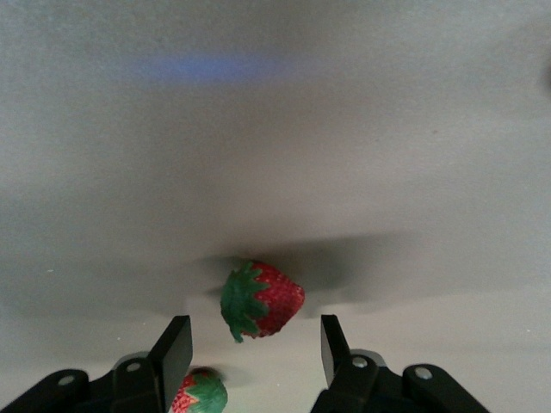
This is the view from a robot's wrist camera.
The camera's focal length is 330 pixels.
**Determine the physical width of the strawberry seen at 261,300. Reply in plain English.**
Around 3.2 cm across.

